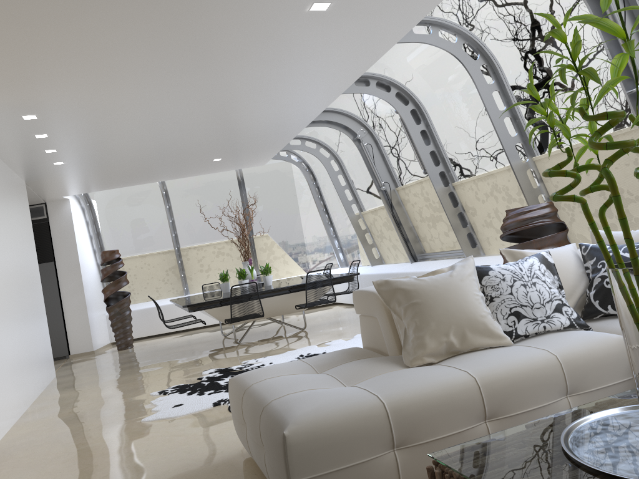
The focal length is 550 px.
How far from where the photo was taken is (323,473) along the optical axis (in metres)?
2.19

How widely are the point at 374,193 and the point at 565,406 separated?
707cm

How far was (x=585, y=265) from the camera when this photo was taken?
3378mm

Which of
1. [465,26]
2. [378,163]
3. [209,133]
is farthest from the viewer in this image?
[378,163]

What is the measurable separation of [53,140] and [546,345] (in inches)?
224

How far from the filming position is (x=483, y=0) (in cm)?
511

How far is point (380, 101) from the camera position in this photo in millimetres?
7702

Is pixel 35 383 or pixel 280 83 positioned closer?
pixel 280 83

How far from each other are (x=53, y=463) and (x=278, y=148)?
5981 mm

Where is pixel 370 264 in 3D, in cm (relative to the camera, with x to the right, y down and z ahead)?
(95, 46, 1017)

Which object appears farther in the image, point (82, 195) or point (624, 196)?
point (82, 195)

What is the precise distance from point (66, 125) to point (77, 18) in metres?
2.47

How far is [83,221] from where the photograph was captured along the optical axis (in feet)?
35.6

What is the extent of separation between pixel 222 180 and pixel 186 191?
77 cm

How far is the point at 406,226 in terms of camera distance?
28.4 ft

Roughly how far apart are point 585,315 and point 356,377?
1.40 m

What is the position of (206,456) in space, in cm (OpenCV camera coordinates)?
(-70, 135, 344)

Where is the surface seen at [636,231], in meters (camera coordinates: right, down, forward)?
(1.98, -0.05, 3.45)

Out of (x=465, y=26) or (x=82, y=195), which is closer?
(x=465, y=26)

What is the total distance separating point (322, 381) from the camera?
284cm

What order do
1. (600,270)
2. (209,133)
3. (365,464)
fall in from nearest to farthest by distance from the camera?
1. (365,464)
2. (600,270)
3. (209,133)

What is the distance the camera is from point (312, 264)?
1205cm

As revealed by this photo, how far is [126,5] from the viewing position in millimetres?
3546
